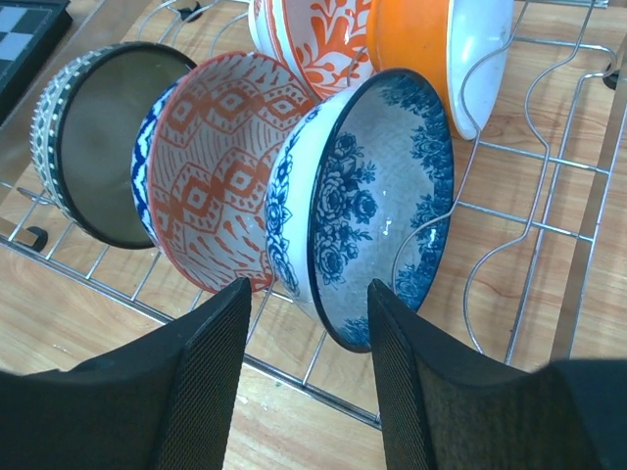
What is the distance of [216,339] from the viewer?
103mm

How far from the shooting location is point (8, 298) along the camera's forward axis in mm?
329

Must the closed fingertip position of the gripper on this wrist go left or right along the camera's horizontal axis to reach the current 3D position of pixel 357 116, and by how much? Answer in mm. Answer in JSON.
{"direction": "right", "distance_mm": 22}

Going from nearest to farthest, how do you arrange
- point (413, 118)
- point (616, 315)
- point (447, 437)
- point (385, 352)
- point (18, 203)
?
point (447, 437)
point (385, 352)
point (413, 118)
point (616, 315)
point (18, 203)

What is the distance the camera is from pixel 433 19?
0.575ft

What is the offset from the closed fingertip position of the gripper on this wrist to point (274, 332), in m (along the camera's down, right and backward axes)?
(0.043, -0.023, -0.118)

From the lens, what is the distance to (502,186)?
0.272 meters

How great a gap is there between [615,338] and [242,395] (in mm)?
213

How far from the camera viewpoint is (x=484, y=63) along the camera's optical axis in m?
0.251

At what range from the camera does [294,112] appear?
0.238 meters

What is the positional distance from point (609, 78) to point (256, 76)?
0.798 feet

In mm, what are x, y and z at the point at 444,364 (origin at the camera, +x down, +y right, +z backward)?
(23, 23, -74)

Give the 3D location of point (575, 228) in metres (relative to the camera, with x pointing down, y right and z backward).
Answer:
(-0.004, 0.160, -0.250)

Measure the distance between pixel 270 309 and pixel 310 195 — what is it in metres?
0.154

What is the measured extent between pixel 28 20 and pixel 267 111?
1.237ft

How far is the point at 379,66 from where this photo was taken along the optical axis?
0.739ft

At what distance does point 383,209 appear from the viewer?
9.07 inches

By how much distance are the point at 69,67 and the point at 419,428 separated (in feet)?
0.707

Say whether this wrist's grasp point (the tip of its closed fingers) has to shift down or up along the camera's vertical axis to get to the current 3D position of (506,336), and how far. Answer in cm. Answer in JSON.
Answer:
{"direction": "down", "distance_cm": 3.9}

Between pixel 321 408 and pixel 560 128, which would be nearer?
pixel 321 408

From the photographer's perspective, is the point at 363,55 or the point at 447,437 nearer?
the point at 447,437

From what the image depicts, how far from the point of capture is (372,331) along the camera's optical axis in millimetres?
128

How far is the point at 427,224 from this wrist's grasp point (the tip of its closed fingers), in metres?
0.099

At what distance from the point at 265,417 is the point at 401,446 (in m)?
0.183

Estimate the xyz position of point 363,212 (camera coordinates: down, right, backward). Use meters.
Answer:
(-0.012, 0.028, -0.228)

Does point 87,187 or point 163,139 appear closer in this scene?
point 163,139

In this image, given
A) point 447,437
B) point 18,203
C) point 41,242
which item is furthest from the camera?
point 18,203
